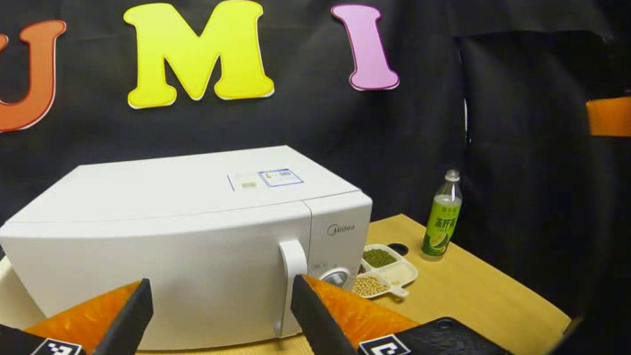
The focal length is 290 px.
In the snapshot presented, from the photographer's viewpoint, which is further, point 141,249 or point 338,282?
point 338,282

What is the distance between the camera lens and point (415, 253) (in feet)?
1.823

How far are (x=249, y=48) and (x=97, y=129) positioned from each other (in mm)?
405

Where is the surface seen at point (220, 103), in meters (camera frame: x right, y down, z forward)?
(-0.206, -0.189, 0.590)

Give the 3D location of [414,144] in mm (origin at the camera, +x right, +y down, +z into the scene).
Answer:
(306, -106, 832)

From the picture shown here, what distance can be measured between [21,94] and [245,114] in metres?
0.527

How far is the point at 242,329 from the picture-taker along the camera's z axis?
284mm

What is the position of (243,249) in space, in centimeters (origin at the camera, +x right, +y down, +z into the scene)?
(-6.0, 7.3, 23.7)

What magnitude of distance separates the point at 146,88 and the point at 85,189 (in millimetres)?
350

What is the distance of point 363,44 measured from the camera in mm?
712

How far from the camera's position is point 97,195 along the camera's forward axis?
9.59 inches

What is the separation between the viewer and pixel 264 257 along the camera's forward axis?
0.249m

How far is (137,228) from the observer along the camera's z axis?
0.640 feet

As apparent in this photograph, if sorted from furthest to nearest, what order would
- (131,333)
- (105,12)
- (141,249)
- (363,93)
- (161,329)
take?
(363,93), (105,12), (161,329), (141,249), (131,333)

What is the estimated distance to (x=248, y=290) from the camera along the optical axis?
25.8 cm

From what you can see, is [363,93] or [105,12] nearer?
[105,12]

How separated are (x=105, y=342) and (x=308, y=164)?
0.328 metres

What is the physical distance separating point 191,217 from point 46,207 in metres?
0.171

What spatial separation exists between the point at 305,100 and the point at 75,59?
0.551 meters

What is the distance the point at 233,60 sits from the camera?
22.76 inches

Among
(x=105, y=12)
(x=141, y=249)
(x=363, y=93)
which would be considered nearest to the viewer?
(x=141, y=249)

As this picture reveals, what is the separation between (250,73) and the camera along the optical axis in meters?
0.605
